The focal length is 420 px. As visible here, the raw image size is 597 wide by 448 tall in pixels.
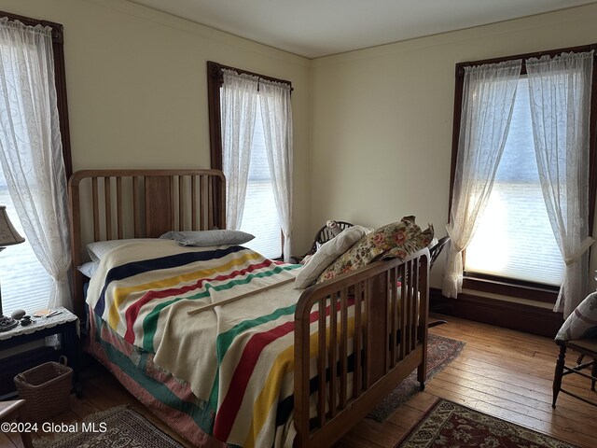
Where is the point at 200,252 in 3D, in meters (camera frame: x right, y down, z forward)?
(-0.71, 0.21, 3.00)

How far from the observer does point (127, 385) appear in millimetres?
2395

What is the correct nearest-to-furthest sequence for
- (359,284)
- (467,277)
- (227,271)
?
(359,284)
(227,271)
(467,277)

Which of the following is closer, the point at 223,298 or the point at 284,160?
the point at 223,298

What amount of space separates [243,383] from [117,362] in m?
1.14

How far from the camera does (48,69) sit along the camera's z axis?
2.59 metres

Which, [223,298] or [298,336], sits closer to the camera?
[298,336]

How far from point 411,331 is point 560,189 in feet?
5.86

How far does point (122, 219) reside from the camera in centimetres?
306

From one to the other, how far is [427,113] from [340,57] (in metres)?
1.19

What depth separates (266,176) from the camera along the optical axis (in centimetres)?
422

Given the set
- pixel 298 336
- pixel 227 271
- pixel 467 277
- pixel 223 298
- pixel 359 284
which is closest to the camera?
pixel 298 336

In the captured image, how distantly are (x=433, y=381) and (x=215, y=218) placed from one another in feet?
7.06

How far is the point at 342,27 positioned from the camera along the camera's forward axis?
3600mm

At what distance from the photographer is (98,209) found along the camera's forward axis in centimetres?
289

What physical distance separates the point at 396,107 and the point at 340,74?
2.54ft

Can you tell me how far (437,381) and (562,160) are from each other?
1954mm

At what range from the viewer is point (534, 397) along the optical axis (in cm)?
255

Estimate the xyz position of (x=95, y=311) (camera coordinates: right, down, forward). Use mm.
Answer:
(-1250, 537, 2564)

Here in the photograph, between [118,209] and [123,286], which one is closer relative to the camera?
[123,286]

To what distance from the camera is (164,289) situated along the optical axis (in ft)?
8.16

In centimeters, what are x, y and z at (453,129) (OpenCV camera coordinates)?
(140, -85, 375)

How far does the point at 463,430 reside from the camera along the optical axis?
221 centimetres
